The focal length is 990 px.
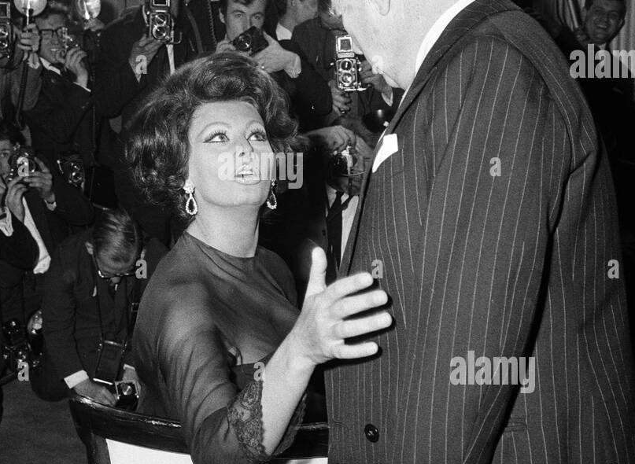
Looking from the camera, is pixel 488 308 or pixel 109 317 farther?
pixel 109 317

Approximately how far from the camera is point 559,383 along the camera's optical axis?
1.15 m

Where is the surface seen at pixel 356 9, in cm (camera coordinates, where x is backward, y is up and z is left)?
(-124, 28, -5)

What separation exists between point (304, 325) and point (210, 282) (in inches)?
24.6

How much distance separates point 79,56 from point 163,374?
2.88 meters

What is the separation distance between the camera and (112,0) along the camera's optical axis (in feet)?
18.0

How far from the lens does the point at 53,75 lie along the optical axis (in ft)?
13.5

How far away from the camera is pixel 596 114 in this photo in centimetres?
427

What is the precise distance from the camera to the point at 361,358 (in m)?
1.19

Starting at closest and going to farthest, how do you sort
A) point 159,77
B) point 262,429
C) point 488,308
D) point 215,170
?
point 488,308
point 262,429
point 215,170
point 159,77

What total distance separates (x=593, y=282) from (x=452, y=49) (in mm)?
316

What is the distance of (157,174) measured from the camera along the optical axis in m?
1.94

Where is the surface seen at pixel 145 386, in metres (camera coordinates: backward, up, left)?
(-1.70, -0.27, 0.30)

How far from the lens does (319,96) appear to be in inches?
160

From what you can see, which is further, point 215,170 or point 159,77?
point 159,77

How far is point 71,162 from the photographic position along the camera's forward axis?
13.6 ft

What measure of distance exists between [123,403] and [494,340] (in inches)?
101

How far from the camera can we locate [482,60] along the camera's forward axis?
109 cm

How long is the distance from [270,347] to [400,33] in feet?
2.23

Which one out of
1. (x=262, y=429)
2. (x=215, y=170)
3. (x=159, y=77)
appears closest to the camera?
(x=262, y=429)

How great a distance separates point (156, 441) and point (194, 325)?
7.3 inches

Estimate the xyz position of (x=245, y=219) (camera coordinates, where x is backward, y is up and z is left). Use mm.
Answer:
(-1879, 23, 138)

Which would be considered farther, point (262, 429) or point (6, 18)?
point (6, 18)
